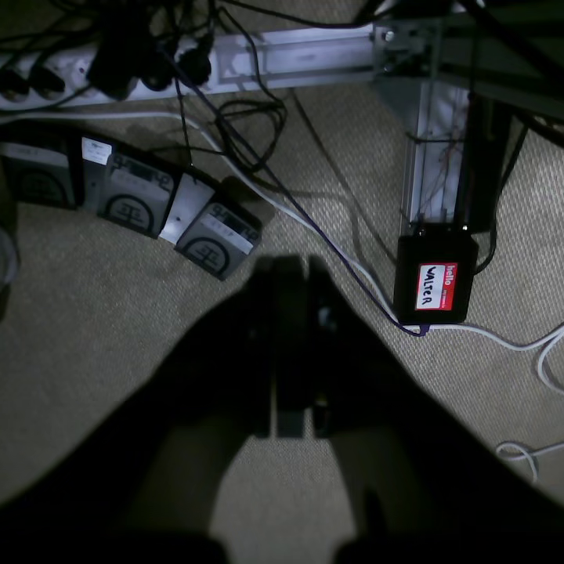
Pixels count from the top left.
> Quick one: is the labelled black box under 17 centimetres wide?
yes
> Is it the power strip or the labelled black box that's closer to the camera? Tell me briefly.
That's the power strip.
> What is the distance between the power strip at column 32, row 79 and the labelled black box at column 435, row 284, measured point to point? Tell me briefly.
That's roughly 54.3 centimetres.
